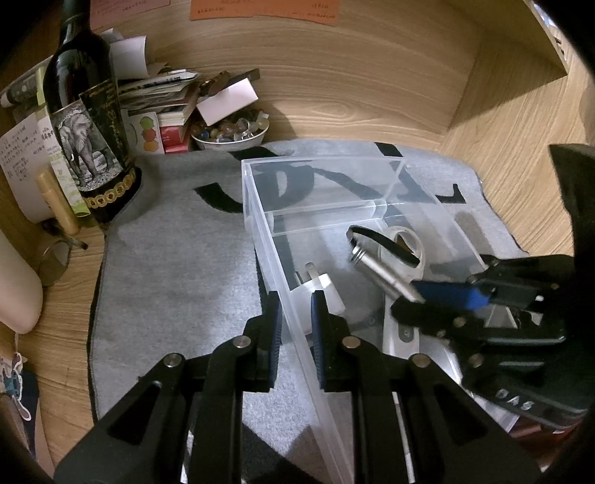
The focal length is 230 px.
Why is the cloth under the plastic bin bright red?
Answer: It's grey, not red.
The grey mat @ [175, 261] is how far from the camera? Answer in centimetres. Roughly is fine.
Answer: 18 cm
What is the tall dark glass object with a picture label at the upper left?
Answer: It is a dark glass bottle with an illustrated label.
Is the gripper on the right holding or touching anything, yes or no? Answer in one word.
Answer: Yes
